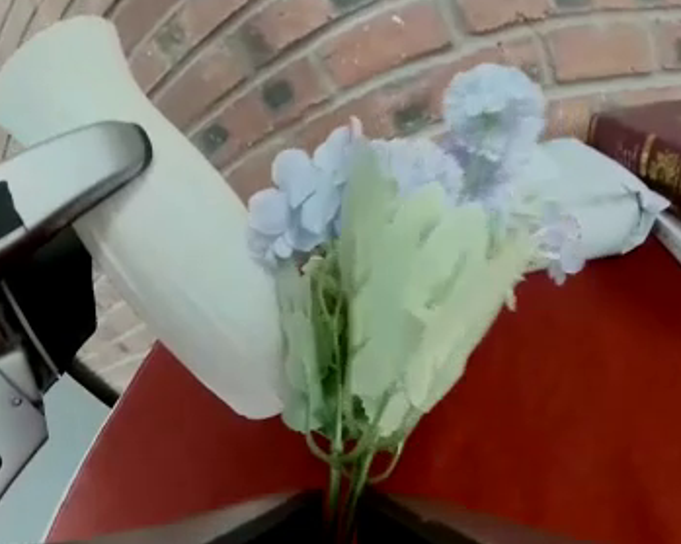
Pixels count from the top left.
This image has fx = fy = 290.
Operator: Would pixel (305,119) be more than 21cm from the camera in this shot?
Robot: Yes.
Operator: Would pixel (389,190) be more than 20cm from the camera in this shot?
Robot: No.
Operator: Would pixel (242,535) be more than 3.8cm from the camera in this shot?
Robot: Yes.
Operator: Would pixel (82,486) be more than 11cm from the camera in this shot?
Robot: Yes.
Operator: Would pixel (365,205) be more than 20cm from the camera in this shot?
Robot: No.
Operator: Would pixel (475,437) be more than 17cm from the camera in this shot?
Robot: No.
